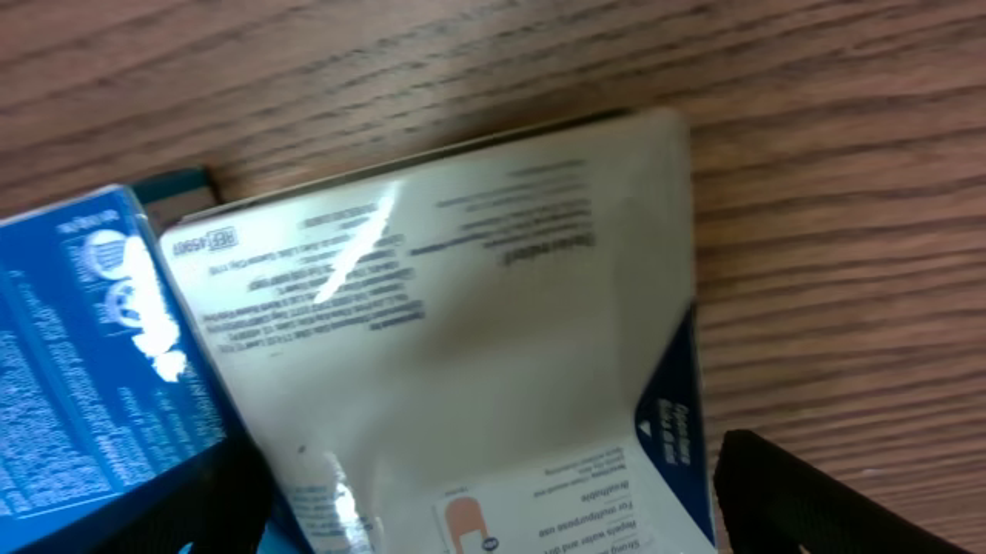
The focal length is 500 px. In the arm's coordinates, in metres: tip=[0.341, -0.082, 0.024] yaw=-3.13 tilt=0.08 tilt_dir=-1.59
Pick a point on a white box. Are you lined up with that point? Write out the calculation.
White box: at (447, 308)
Where the gripper would land: (487, 458)
Error right in the image ~ -0.007 m
Error up in the image ~ 0.034 m
Image right, in the arm's axes = (cos(yaw), sin(yaw)) = (cos(-3.13), sin(-3.13)) = (-1.000, -0.012)
Image up, in the arm's axes = (-sin(yaw), cos(yaw)) = (0.012, -1.000)
Move = error right * image right + error up * image up = -0.007 * (-1.000, -0.012) + 0.034 * (0.012, -1.000) = (0.007, -0.034) m
Target = tip + move = (0.341, -0.082) + (0.007, -0.034) = (0.348, -0.116) m
Length of the move = sqrt(0.007**2 + (-0.034)**2) = 0.035 m
Lined up (within 0.02 m)? 0.035 >= 0.02, so no
